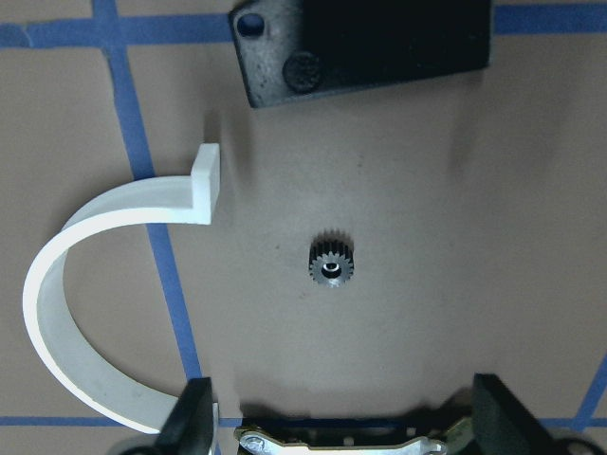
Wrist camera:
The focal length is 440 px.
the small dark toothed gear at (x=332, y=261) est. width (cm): 2.1
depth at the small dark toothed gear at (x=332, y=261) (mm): 204
